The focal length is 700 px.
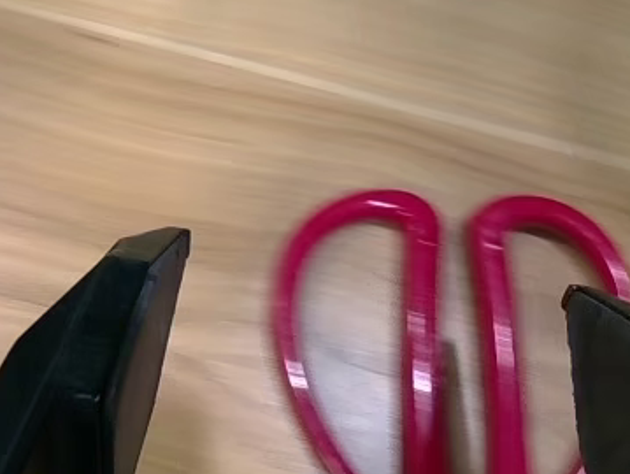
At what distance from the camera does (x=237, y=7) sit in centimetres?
18.5

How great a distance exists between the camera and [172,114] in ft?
0.573

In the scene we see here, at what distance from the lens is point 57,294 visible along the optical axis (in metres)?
0.159

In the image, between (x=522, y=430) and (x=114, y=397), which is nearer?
(x=114, y=397)

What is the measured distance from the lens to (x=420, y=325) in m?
0.154

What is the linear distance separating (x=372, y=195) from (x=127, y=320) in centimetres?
8.6

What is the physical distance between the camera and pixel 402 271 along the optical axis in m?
0.162

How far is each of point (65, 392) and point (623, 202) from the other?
14.2 centimetres

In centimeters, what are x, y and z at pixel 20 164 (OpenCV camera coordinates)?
(-7.1, -1.7, 16.9)

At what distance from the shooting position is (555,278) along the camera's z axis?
0.532 ft

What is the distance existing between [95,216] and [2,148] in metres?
0.030

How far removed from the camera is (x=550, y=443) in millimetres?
149

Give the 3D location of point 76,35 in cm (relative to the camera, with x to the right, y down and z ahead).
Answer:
(-6.2, -5.2, 18.2)

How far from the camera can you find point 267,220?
0.166 m

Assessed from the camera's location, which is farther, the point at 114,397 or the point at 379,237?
the point at 379,237

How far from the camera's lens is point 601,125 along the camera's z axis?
0.176 m

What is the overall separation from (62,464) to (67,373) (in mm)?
10

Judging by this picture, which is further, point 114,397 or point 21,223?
point 21,223

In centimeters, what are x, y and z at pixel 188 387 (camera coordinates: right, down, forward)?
(-2.8, 3.3, 15.3)

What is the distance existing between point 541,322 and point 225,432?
0.075 metres

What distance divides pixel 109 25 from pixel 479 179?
0.338 ft
